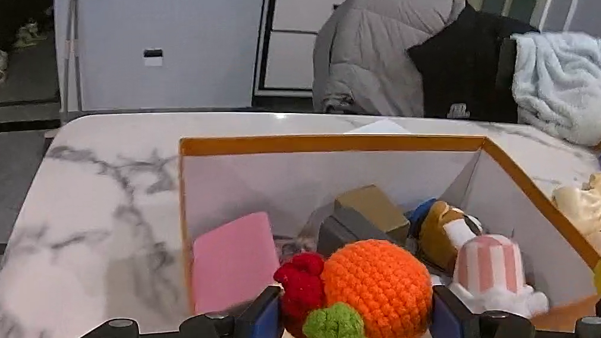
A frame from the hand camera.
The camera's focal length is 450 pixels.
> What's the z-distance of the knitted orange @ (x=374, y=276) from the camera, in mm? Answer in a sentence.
The knitted orange @ (x=374, y=276) sits 133 mm from the camera.
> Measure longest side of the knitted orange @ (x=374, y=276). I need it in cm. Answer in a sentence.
Physically, the knitted orange @ (x=374, y=276) is about 3.8 cm in length.
